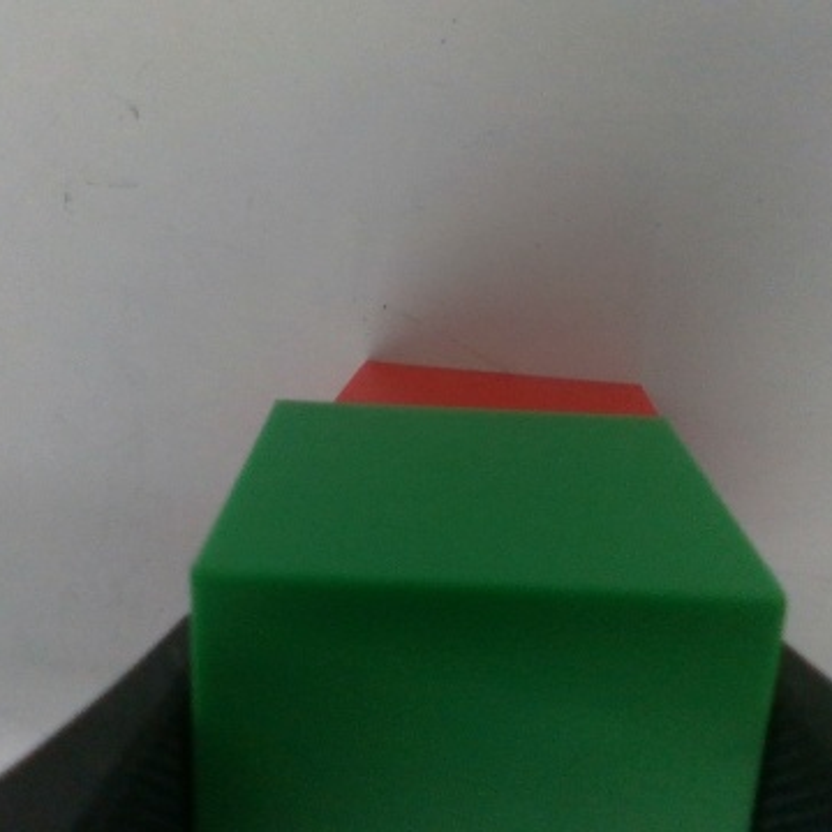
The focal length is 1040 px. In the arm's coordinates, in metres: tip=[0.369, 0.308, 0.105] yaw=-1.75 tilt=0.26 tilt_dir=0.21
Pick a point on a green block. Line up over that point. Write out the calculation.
Green block: at (486, 625)
Spot straight below the gripper: (453, 703)
Error right in the picture ≈ 0.004 m
Error up in the picture ≈ 0.018 m
Picture right, in the arm's axes = (cos(yaw), sin(yaw)) = (cos(-1.75), sin(-1.75)) = (-0.178, -0.984)
Picture up, in the arm's axes = (-sin(yaw), cos(yaw)) = (0.984, -0.178)
Move = error right × picture right + error up × picture up = 0.004 × (-0.178, -0.984) + 0.018 × (0.984, -0.178) = (0.017, -0.007) m
New position = tip + move = (0.369, 0.308) + (0.017, -0.007) = (0.386, 0.301) m
Distance to move = √(0.017² + (-0.007)²) = 0.018 m
Already lined up (within 0.02 m)? 0.018 < 0.02, so yes
